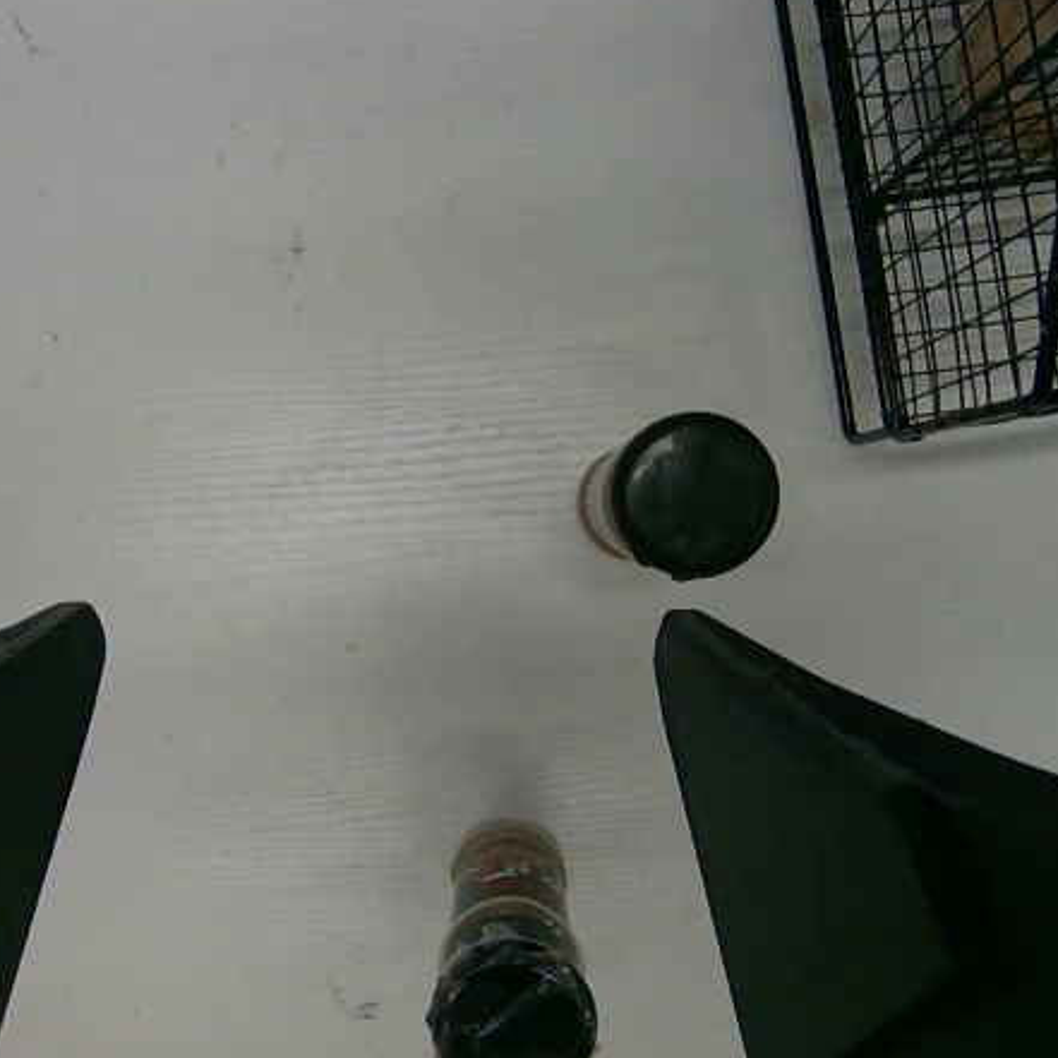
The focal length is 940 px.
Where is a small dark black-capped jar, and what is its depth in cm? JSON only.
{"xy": [509, 1018], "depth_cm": 22.5}
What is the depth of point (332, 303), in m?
0.337
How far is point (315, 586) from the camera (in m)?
0.336
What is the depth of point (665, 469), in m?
0.227
